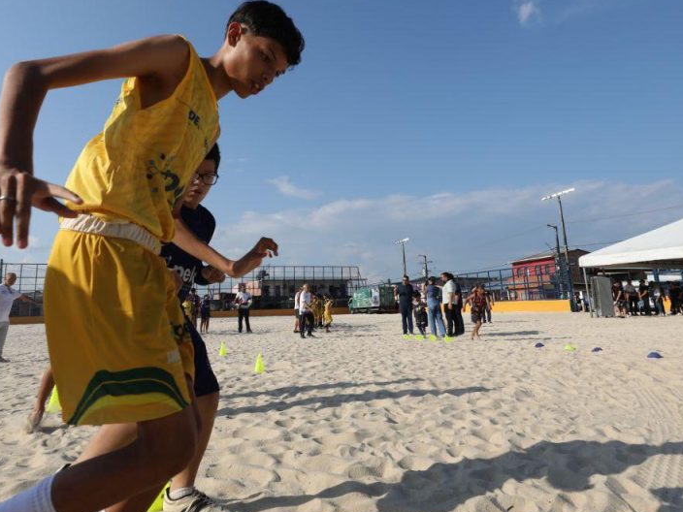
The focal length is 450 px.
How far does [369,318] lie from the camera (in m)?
27.8

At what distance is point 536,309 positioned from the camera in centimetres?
2869

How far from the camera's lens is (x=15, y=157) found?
40.0 inches

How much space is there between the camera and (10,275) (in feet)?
25.8

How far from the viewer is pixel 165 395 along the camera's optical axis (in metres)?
1.24

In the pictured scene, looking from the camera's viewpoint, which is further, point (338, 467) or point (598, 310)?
point (598, 310)

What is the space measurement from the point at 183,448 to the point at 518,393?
4.45m

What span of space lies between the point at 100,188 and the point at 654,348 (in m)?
9.71

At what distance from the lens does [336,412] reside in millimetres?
4373

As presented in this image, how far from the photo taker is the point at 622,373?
6060 mm

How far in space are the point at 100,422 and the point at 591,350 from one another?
29.9 feet

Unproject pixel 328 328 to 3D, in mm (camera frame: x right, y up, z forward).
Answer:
(-527, -2687, 17341)

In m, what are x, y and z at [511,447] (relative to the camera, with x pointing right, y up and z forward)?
(1.15, -1.30, 3.24)

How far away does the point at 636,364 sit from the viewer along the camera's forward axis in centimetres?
674

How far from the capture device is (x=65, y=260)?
1268mm

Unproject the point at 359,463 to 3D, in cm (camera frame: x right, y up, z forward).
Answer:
(11, -129, 294)

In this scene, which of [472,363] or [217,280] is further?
[472,363]

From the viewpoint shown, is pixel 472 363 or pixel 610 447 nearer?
pixel 610 447

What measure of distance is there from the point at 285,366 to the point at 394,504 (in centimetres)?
562

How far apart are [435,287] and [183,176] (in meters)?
11.6

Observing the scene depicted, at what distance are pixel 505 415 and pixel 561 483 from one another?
1.45 metres

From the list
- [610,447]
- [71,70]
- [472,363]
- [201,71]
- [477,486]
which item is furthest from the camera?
[472,363]

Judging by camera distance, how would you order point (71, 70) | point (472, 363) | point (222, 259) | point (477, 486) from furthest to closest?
1. point (472, 363)
2. point (477, 486)
3. point (222, 259)
4. point (71, 70)
